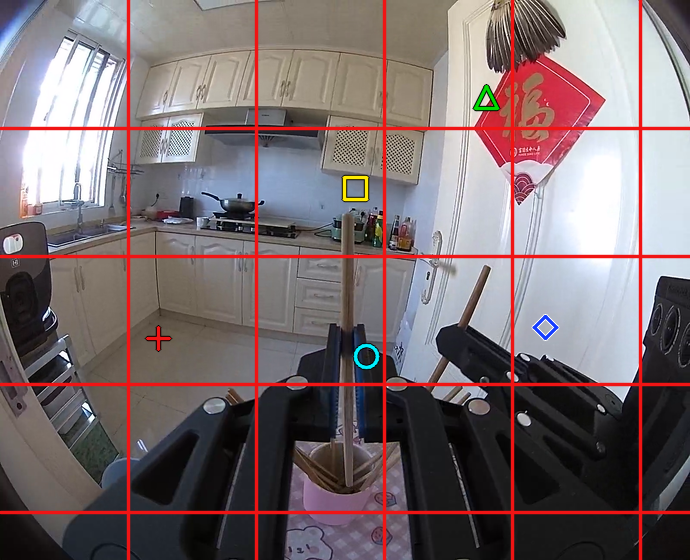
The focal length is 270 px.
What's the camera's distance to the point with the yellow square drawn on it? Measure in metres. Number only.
2.2
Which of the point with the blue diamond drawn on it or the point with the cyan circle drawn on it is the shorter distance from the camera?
point with the cyan circle drawn on it
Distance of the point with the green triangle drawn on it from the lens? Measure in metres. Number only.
0.6
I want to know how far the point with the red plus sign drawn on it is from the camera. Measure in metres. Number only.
1.5
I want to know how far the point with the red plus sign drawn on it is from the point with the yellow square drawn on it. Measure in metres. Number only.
2.0
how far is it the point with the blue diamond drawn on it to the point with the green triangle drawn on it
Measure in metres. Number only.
0.6
